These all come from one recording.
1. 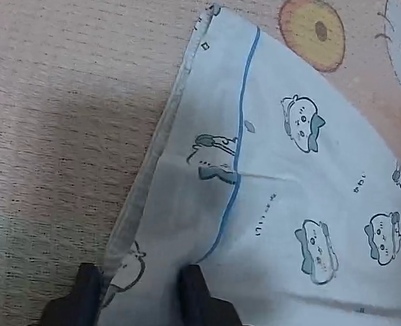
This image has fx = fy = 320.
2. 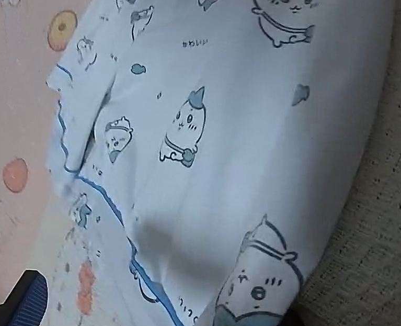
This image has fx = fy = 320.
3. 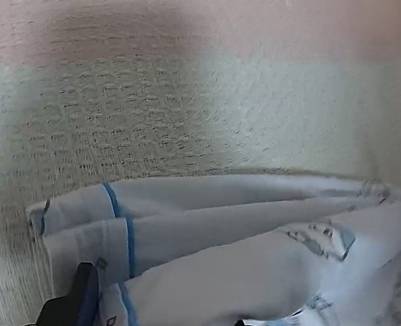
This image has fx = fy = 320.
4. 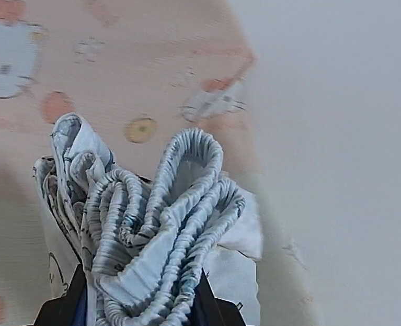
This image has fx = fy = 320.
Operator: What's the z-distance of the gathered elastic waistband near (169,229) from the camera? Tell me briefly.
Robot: Maybe 10.2 centimeters.
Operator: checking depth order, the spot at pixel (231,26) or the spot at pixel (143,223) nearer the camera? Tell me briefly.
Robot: The spot at pixel (143,223).
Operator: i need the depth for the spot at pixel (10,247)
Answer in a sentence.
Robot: I'd say 31.5 centimeters.
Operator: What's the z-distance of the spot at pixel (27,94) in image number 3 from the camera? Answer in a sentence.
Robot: It's roughly 13.6 centimeters from the lens.
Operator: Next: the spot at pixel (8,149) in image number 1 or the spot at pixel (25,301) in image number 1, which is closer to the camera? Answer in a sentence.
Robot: The spot at pixel (25,301) in image number 1 sits closer.
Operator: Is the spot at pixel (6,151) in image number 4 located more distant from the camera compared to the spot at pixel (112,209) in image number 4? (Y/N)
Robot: Y
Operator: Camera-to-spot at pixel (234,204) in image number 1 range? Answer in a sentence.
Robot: It's about 14.6 centimeters away.
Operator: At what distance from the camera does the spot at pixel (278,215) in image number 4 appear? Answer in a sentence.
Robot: Its depth is about 69.2 centimeters.
